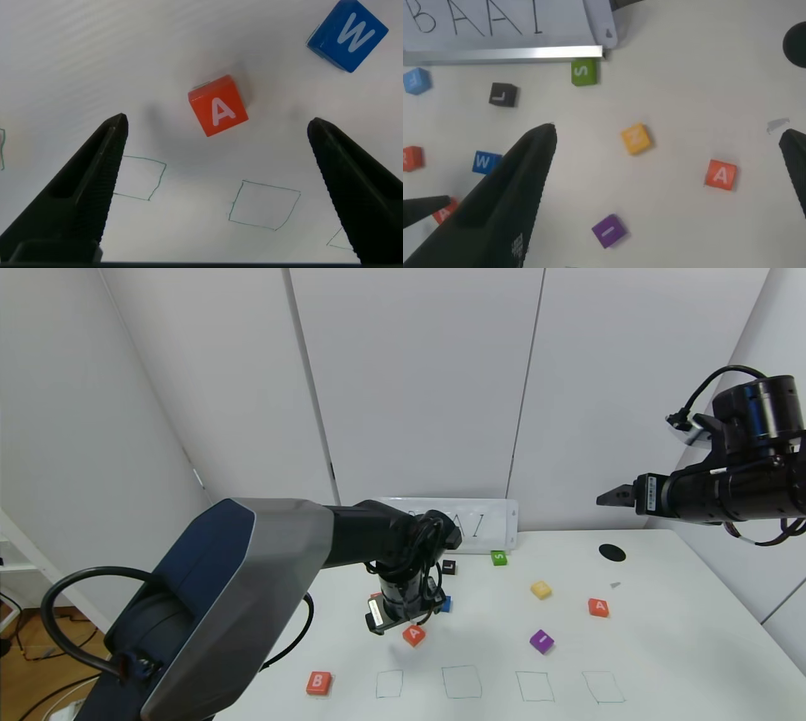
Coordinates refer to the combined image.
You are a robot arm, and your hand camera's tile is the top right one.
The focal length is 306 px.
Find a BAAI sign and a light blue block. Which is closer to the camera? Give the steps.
BAAI sign: at (477, 15), depth ≈ 37.9 cm
Light blue block: at (414, 80), depth ≈ 43.9 cm
Depths: 37.9 < 43.9
Answer: BAAI sign
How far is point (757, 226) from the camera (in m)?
0.35
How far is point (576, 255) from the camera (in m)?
0.38
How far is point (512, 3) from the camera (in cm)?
35.8
